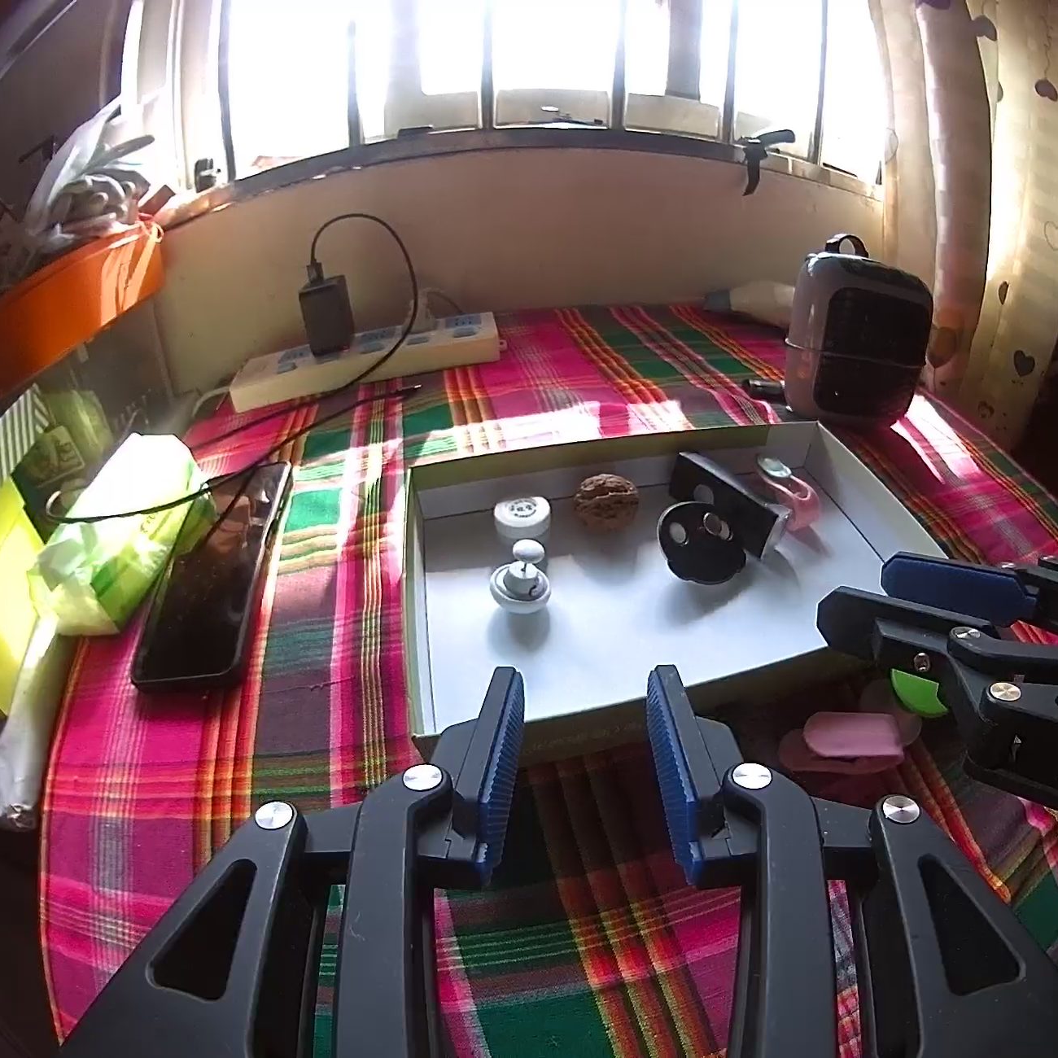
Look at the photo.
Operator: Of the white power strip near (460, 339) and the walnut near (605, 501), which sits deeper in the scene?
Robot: The white power strip.
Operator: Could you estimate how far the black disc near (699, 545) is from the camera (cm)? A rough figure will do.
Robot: Approximately 23 cm.
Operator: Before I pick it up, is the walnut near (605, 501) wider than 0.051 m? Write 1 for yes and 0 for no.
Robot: 0
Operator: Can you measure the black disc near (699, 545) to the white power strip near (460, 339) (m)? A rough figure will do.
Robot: Approximately 0.29 m.
